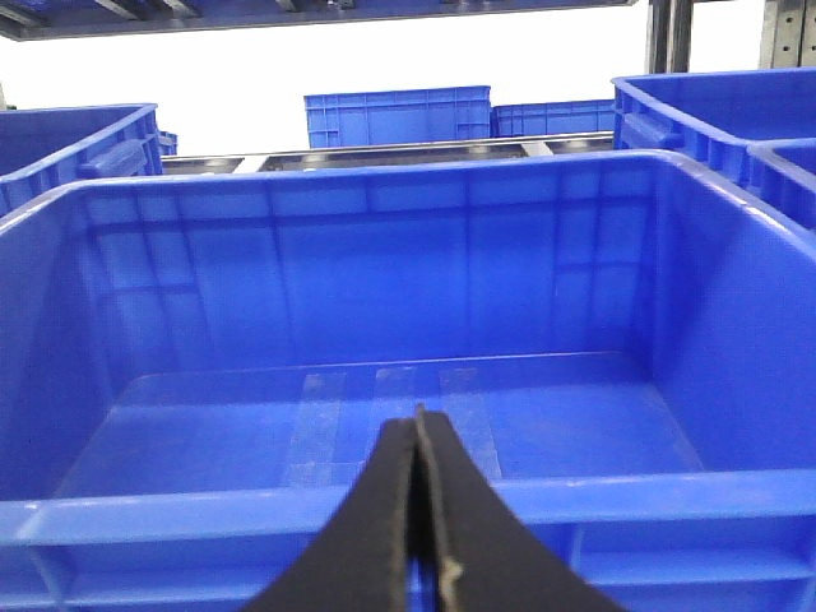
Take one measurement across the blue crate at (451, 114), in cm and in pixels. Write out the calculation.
True span: about 43.1 cm
Edge pixels: (307, 122), (489, 112)
Span in pixels = sqrt((489 - 307)^2 + (122 - 112)^2) = 182 px
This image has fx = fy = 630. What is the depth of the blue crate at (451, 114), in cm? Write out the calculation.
Distance from the camera = focal length * true span / span in pixels = 630 * 43.1 / 182 = 149.2 cm
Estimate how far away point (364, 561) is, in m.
0.070
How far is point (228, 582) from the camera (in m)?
0.179
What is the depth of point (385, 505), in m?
0.082
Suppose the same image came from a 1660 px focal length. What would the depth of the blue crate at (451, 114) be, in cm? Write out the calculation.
Distance from the camera = focal length * true span / span in pixels = 1660 * 43.1 / 182 = 393.1 cm
